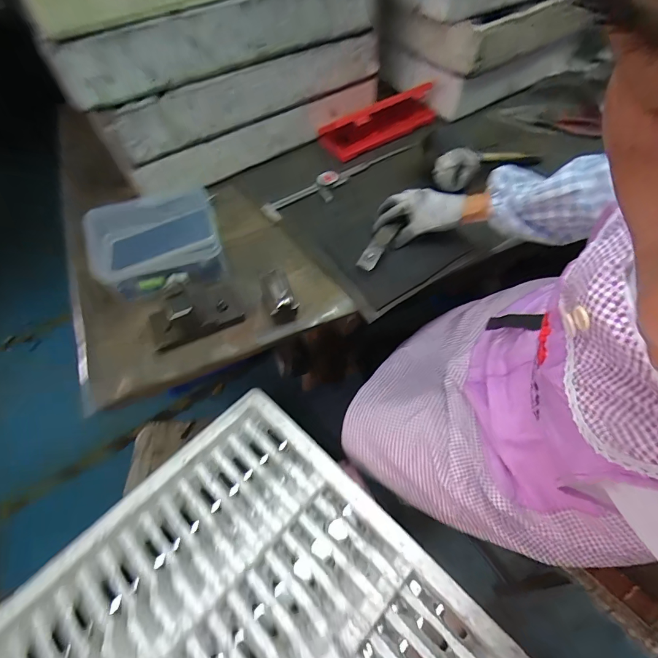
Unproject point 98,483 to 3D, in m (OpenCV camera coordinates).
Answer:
(-0.740, 0.496, 1.177)

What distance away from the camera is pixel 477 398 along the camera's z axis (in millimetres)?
508

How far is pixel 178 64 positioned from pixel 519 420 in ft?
2.422

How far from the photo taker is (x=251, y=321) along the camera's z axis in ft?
1.809

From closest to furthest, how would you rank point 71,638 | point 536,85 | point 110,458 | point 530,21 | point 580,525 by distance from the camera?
point 580,525 → point 71,638 → point 530,21 → point 536,85 → point 110,458

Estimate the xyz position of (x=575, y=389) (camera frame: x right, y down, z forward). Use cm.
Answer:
(19.2, 4.7, 28.6)

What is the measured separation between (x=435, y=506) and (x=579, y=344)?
338 mm

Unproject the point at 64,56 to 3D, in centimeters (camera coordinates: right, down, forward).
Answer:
(-36.1, -37.1, 49.9)

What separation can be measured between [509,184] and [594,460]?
1.342 feet

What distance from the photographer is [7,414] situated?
3.550ft

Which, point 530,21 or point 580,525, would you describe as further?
point 530,21

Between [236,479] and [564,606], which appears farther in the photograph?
[564,606]

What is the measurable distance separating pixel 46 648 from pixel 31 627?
0.113ft

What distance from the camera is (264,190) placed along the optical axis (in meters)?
0.790

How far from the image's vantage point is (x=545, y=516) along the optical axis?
436 mm

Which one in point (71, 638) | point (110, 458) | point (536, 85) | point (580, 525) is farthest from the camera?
point (110, 458)

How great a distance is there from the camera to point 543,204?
492 millimetres

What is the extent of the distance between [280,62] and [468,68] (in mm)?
389

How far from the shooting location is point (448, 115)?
839 millimetres

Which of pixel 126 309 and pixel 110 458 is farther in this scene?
pixel 110 458

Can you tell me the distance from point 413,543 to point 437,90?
34.49 inches

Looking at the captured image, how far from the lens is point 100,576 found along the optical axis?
0.535 m

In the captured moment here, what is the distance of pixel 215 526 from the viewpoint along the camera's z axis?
1.838ft
